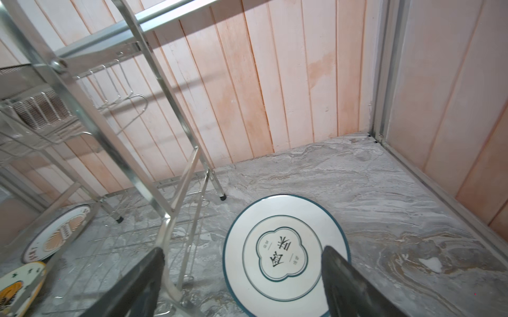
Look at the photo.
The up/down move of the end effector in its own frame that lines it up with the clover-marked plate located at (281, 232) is 180 mm down.
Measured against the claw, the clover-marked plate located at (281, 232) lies right.
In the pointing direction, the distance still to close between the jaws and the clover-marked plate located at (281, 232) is 170 mm.
